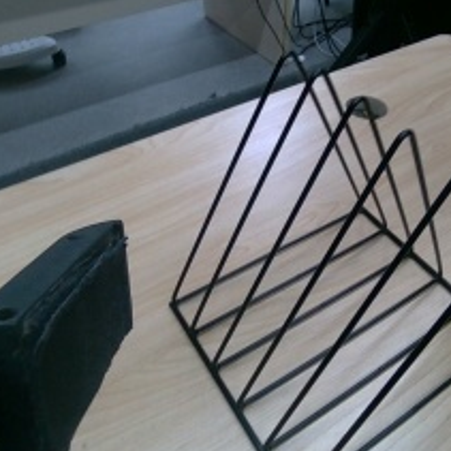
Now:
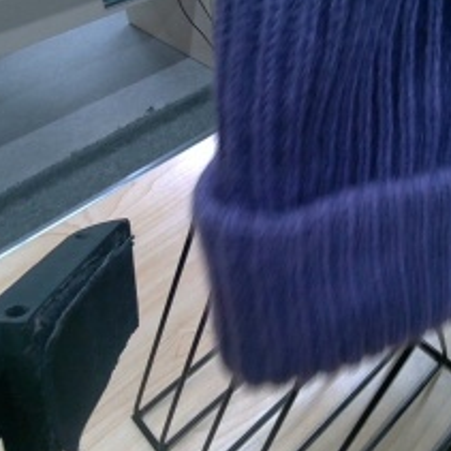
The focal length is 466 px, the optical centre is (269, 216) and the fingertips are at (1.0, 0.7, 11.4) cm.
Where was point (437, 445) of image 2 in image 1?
[450, 373]
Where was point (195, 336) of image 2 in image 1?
[223, 256]
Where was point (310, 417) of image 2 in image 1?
[330, 331]
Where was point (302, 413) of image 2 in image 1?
[320, 327]
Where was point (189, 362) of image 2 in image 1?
[217, 273]
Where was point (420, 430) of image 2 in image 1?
[434, 359]
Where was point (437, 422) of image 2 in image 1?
out of view
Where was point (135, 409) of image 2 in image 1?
[173, 298]
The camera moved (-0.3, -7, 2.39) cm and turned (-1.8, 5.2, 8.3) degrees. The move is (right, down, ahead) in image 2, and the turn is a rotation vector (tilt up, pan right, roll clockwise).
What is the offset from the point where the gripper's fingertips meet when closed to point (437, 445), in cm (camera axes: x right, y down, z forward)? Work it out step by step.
In image 1: (450, 373)
Lens distortion: small
With the camera's turn undone = (450, 373) rotated by (1.8, -5.2, -8.3) degrees = (420, 329)
Disparity in y = 329 - 445 = -116 px
Pixels from centre = 329 - 216 = 113 px
Depth = (focal length × move down - pixels from centre × move ahead) / disparity = (466 × (-7) - 113 × 2.39) / (-116) = (-3262 - 270.07) / (-116) = -3532.07 / (-116) = 30.4 cm
Right of the camera ≈ 11.0 cm
Down from the camera ≈ 15.1 cm
From the fingertips = (right, down, depth) - fingertips = (11.0, 15.1, 30.4) - (1.0, 0.7, 11.4) = (10.0, 14.4, 19.0) cm
Would the fingertips close on that exact spot? no
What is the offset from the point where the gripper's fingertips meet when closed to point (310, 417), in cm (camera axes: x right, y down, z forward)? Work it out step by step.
In image 1: (330, 331)
Lens distortion: small
With the camera's turn undone = (330, 331) rotated by (1.8, -5.2, -8.3) degrees = (302, 308)
Disparity in y = 308 - 417 = -109 px
Pixels from centre = 308 - 216 = 92 px
Depth = (focal length × move down - pixels from centre × move ahead) / disparity = (466 × (-7) - 92 × 2.39) / (-109) = (-3262 - 219.88) / (-109) = -3481.88 / (-109) = 31.9 cm
Right of the camera = (x - centre x) × depth / focal length = (310 - 269) × 31.9 / 466 = 2.8 cm
Down from the camera = (y - centre y) × depth / focal length = (417 - 216) × 31.9 / 466 = 13.8 cm
From the fingertips = (right, down, depth) - fingertips = (2.8, 13.8, 31.9) - (1.0, 0.7, 11.4) = (1.8, 13.1, 20.5) cm
Would the fingertips close on that exact spot? no
